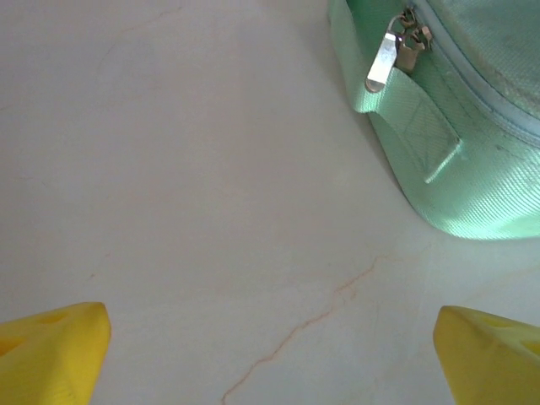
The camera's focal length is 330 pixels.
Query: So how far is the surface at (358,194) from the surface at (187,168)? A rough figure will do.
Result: 4 in
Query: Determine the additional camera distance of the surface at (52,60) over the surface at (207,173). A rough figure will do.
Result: 2 in
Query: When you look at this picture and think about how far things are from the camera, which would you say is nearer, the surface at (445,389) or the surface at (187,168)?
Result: the surface at (445,389)
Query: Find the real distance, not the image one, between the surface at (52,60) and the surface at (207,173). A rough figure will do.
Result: 7 in
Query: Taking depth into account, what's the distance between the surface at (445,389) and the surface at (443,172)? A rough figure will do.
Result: 4 in
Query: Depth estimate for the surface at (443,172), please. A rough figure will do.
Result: 6 in
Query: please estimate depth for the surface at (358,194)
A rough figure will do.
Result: 8 in
